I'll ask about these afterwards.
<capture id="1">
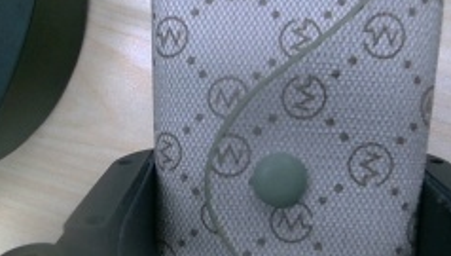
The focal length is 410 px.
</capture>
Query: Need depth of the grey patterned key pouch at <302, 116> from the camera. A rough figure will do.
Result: 3 inches.
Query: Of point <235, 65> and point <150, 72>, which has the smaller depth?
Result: Point <235, 65>.
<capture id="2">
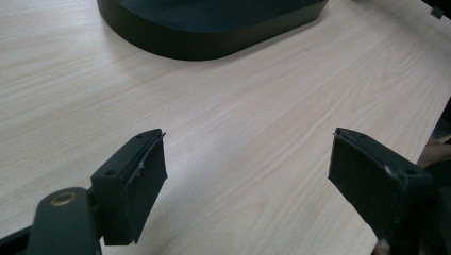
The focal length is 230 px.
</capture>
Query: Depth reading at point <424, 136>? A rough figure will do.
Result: 9 inches.
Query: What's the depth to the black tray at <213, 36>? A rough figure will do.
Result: 7 inches.
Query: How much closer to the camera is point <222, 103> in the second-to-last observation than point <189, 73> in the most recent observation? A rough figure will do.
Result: 4 inches.
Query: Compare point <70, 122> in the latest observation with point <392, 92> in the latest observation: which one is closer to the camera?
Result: Point <70, 122> in the latest observation.
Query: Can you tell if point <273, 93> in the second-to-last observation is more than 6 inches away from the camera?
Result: No.
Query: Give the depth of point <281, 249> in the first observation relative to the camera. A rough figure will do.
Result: 3 inches.
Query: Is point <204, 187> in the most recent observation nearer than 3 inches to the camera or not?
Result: No.
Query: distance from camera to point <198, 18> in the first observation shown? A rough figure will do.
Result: 3 inches.
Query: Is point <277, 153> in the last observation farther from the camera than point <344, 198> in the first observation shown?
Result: Yes.
